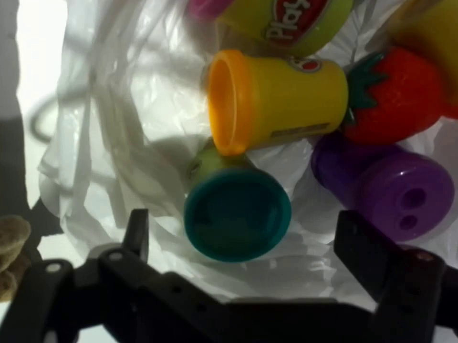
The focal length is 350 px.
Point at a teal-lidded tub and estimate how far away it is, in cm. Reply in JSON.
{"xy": [237, 216], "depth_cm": 16.7}
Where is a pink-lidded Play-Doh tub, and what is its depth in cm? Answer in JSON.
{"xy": [295, 22], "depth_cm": 14.3}
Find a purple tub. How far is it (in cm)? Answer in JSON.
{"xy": [405, 190], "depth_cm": 15.8}
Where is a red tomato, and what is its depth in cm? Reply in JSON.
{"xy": [400, 98], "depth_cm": 15.2}
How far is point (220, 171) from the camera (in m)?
0.160
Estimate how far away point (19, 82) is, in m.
0.188
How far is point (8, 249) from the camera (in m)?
0.151
